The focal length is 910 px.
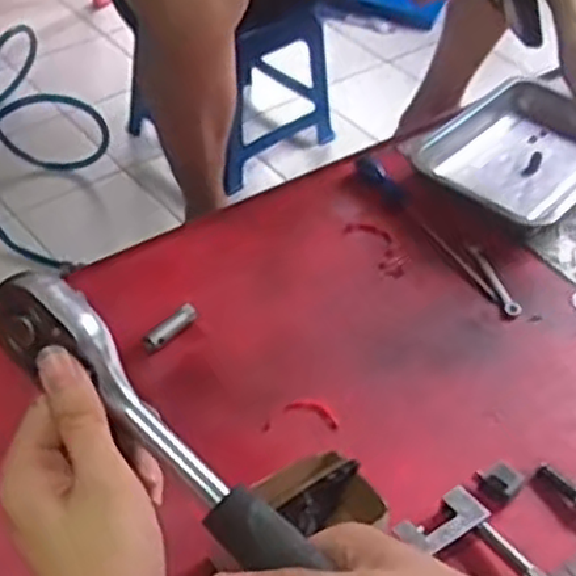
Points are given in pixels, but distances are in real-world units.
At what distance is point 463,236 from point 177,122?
37.3 cm

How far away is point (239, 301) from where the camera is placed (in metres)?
1.04

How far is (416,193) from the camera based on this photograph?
1.16m

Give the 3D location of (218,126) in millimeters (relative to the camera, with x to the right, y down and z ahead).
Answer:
(-84, -194, 1105)

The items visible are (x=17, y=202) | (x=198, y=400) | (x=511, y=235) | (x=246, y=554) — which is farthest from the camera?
(x=17, y=202)

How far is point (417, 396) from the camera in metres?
0.95

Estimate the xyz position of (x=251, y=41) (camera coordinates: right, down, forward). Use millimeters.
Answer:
(-67, -450, 1689)

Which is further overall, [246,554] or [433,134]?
[433,134]

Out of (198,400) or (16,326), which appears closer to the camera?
(16,326)

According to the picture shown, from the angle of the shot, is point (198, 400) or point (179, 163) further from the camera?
point (179, 163)

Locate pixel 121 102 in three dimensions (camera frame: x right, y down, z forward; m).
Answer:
(-0.275, -0.304, 1.520)

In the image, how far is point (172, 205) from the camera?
57.37 inches

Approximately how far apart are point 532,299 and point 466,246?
0.11 meters

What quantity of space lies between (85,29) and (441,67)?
74.5 centimetres

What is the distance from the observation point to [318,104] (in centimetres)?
153.5

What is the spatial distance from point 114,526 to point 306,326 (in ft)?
2.24

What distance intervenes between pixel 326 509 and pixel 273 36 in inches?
41.61

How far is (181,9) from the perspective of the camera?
91.3 centimetres

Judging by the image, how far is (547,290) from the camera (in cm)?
107.2

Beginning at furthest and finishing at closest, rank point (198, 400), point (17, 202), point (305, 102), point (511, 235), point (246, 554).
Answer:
point (305, 102) > point (17, 202) > point (511, 235) > point (198, 400) > point (246, 554)

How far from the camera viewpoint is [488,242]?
1.11 m

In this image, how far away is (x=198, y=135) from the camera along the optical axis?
111.1cm

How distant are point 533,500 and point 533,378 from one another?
16.5 centimetres
